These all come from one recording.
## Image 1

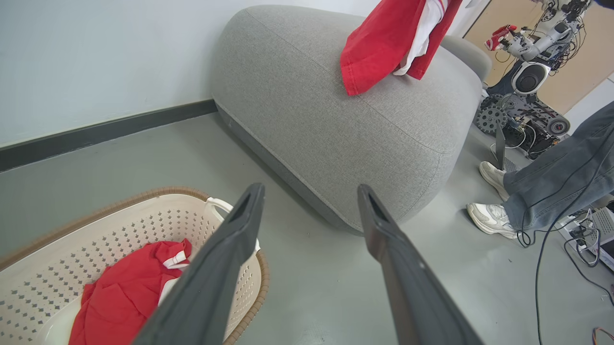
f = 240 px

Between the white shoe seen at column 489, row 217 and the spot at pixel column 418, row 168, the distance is 66.3cm.
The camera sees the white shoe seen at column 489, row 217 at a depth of 81.8cm.
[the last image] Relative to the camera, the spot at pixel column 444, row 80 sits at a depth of 56.5cm.
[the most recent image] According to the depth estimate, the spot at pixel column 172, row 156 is 54.2cm from the camera.
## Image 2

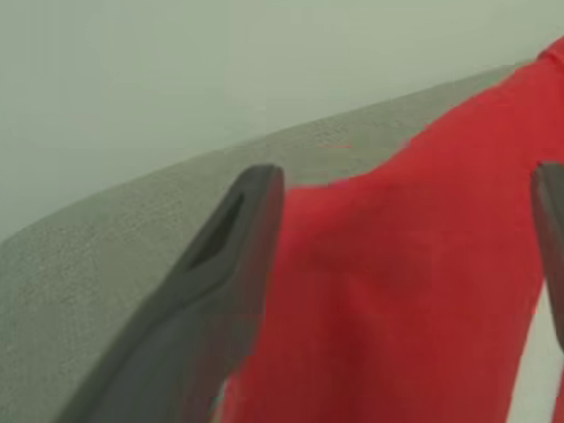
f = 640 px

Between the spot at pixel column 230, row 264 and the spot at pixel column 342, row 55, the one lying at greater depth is the spot at pixel column 342, row 55.
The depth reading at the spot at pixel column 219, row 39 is 42.6cm.
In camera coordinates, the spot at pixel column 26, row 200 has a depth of 45.0cm.
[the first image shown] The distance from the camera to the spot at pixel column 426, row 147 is 37.5cm.
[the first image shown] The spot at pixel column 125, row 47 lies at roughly 41.3cm from the camera.
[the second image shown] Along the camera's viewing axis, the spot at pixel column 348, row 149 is 35.2cm out.
